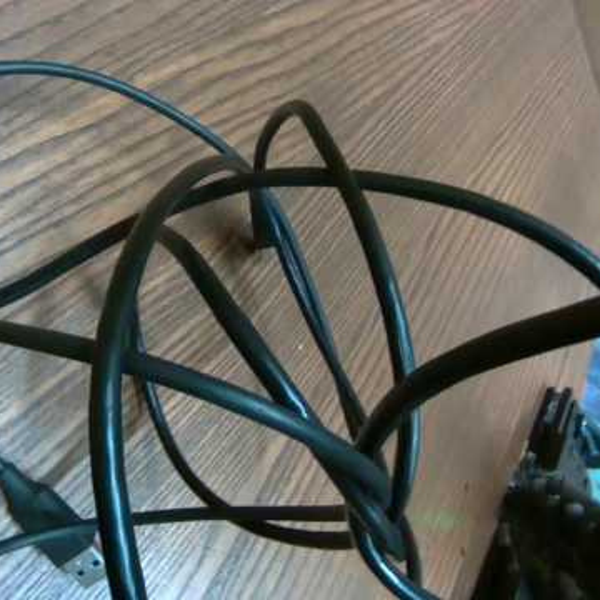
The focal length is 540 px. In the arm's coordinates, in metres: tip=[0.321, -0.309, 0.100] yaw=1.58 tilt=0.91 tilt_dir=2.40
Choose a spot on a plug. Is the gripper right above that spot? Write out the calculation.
Plug: pixel (40, 510)
Going straight down, the gripper lands at: (31, 441)
Gap right in the picture ≈ 0.003 m
Gap up in the picture ≈ -0.022 m
Picture right, in the arm's axes = (cos(yaw), sin(yaw)) = (cos(1.58), sin(1.58)) = (-0.009, 1.000)
Picture up, in the arm's axes = (-sin(yaw), cos(yaw)) = (-1.000, -0.009)
Move = gap right * picture right + gap up * picture up = 0.003 * (-0.009, 1.000) + (-0.022) * (-1.000, -0.009) = (0.022, 0.003) m
Target = tip + move = (0.321, -0.309) + (0.022, 0.003) = (0.343, -0.306) m
Length of the move = sqrt(0.022^2 + 0.003^2) = 0.022 m
Lined up (within 0.02 m)? 0.022 >= 0.02, so no
